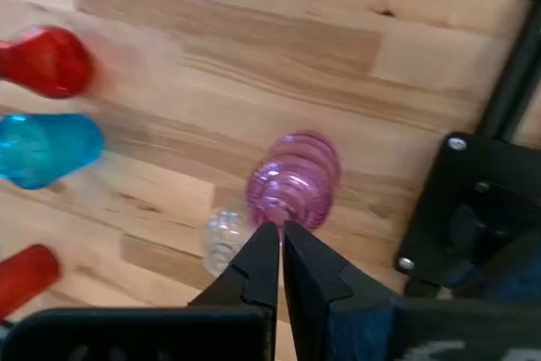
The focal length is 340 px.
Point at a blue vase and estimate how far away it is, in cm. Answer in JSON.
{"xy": [42, 145], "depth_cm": 29.6}
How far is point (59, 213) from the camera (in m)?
0.418
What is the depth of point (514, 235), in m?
0.192
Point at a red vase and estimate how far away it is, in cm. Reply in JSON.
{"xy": [44, 62], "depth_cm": 30.2}
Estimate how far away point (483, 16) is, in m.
0.244
